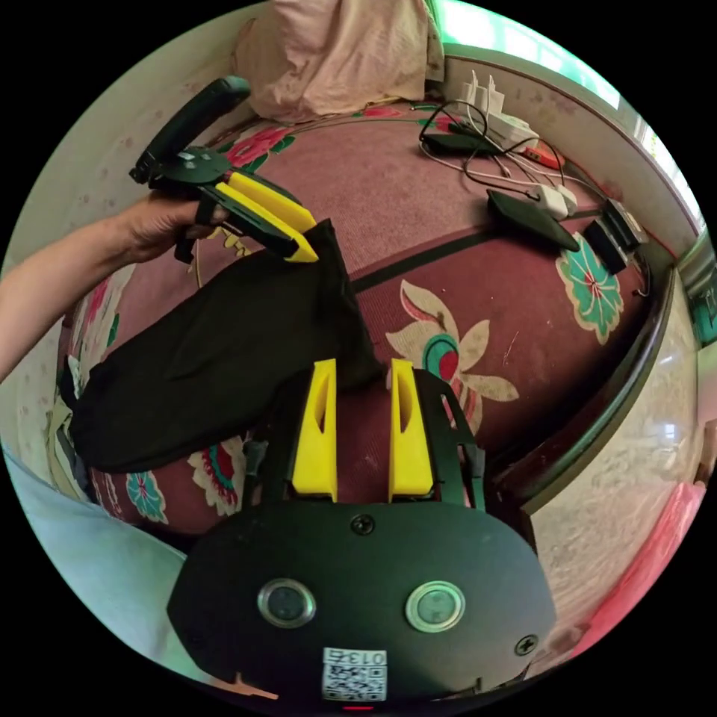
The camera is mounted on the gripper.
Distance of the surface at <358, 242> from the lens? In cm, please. I'd say 23.1 centimeters.
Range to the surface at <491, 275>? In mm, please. About 199 millimeters.
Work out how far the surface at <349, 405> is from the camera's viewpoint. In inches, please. The depth is 7.9 inches.
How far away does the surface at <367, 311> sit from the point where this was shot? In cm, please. 21.2 centimeters, roughly.
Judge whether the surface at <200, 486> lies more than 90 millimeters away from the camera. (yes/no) Yes
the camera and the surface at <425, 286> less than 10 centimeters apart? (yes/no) No
